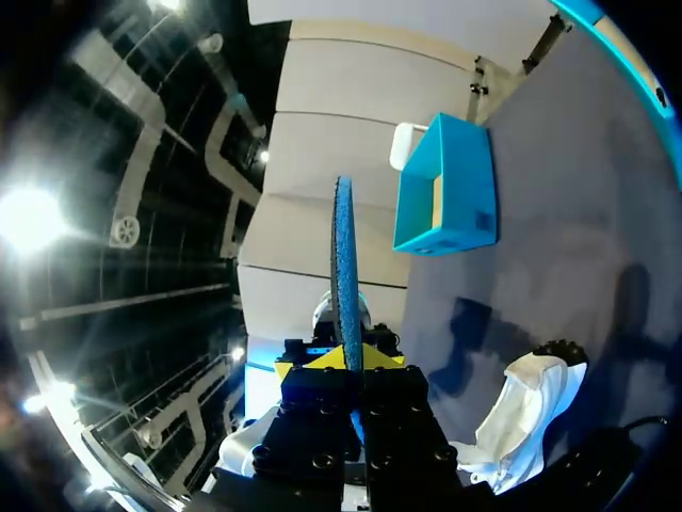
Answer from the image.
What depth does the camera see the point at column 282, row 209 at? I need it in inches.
Around 73.9 inches.
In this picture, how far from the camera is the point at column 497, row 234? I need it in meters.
Around 0.407 meters.
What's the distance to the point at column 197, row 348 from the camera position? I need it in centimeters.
Around 388.7 centimeters.
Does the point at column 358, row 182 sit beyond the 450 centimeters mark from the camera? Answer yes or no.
No.
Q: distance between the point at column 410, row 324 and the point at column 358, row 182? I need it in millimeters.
Around 1438 millimeters.
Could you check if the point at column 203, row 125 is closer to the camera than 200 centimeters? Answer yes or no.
No.
